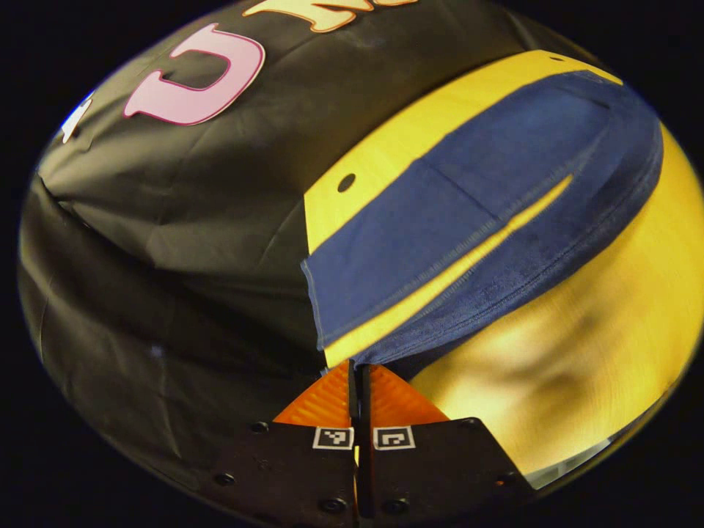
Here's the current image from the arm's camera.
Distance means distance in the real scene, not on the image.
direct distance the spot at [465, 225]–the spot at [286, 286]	32 in
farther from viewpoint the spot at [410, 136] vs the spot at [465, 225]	The spot at [410, 136]
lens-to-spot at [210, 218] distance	25 in
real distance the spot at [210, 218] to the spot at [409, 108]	28 in
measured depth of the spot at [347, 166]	23 in
